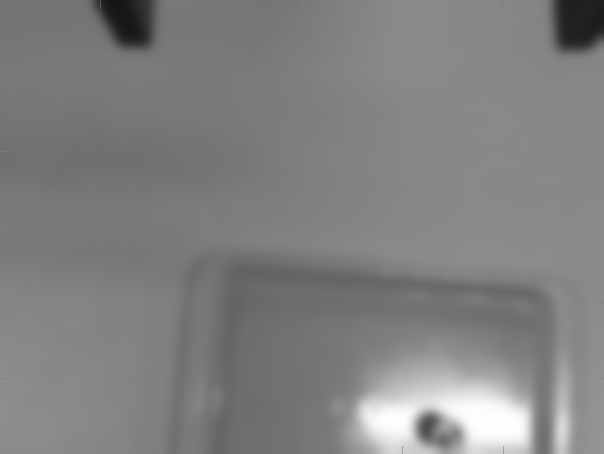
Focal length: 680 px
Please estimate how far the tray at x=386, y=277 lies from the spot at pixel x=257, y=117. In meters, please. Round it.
0.20 m

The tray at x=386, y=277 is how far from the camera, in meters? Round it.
0.62 m

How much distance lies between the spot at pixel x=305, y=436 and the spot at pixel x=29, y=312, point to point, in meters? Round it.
0.28 m

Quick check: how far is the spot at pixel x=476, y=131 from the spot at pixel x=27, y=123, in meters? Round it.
0.43 m

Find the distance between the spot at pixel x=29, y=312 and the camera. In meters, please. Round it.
0.62 m

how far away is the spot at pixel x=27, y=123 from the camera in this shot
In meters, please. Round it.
0.65 m

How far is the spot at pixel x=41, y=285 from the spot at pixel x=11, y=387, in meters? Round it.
0.09 m

